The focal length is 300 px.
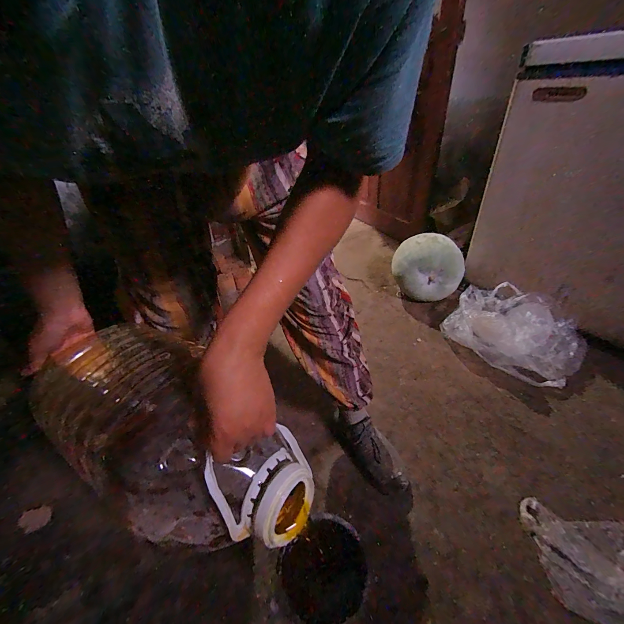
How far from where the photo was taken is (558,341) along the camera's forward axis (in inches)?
44.20

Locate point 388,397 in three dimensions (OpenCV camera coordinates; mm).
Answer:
(259, 289, 1017)

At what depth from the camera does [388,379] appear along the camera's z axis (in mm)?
1082

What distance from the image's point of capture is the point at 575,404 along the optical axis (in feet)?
3.241

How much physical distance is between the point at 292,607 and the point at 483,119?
1.851m

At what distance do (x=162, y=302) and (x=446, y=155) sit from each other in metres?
1.590

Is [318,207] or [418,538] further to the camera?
[418,538]

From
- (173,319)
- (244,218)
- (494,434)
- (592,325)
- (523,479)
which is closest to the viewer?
(244,218)

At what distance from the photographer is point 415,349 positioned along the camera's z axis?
1194 mm

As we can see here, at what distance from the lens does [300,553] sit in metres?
0.725

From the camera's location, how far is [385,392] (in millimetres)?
1030

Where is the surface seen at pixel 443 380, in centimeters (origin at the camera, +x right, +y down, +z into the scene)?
(47.0, 24.5, 107.3)

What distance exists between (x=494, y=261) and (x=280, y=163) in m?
1.172

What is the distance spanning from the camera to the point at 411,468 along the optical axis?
0.823 metres

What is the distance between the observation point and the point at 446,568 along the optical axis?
0.678 meters

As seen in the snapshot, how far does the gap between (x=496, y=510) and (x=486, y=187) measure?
1.195m

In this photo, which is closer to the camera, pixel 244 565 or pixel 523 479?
pixel 244 565

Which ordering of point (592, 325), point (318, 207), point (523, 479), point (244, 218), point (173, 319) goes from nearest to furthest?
point (318, 207) → point (244, 218) → point (173, 319) → point (523, 479) → point (592, 325)

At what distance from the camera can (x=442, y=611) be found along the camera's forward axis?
62.7cm

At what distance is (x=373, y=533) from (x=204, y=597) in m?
0.394

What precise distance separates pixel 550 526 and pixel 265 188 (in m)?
0.984

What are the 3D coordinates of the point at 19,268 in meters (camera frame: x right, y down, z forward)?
(-0.407, -0.060, 0.419)
